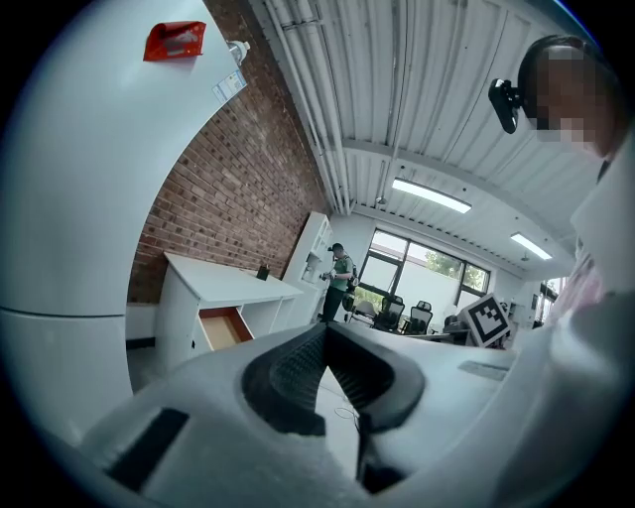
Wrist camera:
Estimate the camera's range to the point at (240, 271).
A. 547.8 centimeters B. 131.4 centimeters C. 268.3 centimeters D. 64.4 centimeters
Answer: B
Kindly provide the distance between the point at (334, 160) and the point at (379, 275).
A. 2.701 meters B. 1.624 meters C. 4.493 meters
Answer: A
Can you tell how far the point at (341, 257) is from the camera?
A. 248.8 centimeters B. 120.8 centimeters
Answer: A
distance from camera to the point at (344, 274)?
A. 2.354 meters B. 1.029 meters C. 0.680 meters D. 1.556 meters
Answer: A
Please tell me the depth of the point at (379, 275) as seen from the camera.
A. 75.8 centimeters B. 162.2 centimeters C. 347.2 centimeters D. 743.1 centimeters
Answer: C
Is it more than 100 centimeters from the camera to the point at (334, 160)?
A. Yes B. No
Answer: A
